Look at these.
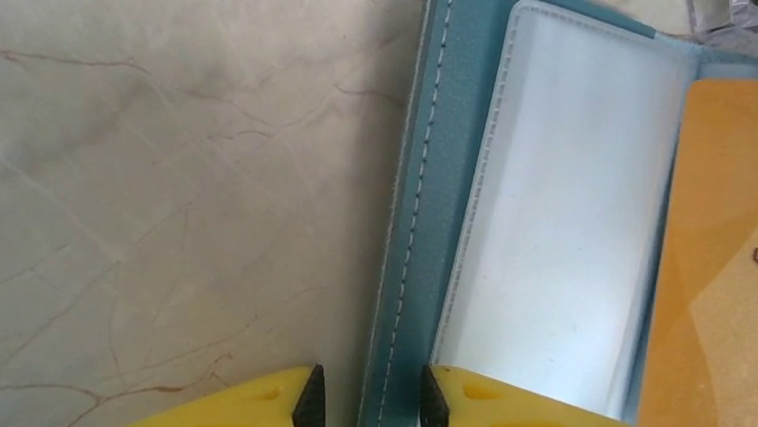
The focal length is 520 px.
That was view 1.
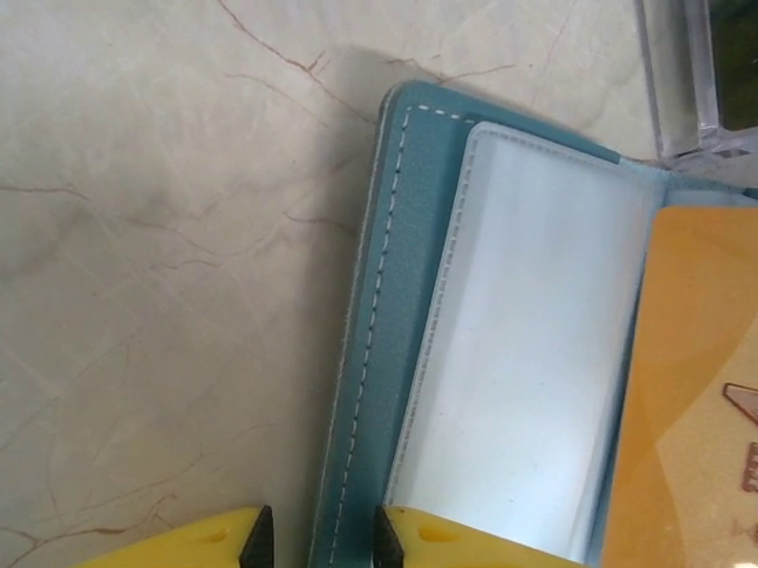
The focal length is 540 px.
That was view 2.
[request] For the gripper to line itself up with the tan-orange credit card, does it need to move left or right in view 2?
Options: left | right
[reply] right
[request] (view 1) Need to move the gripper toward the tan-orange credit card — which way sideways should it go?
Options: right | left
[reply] right
